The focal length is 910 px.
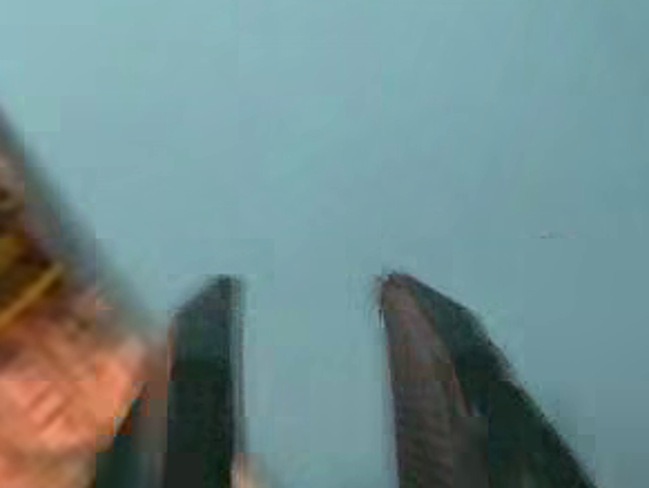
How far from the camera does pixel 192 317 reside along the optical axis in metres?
0.096

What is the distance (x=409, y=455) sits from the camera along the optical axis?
0.328ft

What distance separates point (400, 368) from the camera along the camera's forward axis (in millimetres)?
103

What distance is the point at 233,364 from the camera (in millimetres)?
89

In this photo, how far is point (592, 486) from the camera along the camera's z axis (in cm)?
8.6

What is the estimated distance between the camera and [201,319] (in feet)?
0.312

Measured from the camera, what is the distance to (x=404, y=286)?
104mm

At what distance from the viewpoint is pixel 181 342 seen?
0.293 feet

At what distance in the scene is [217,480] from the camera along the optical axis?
7.7cm
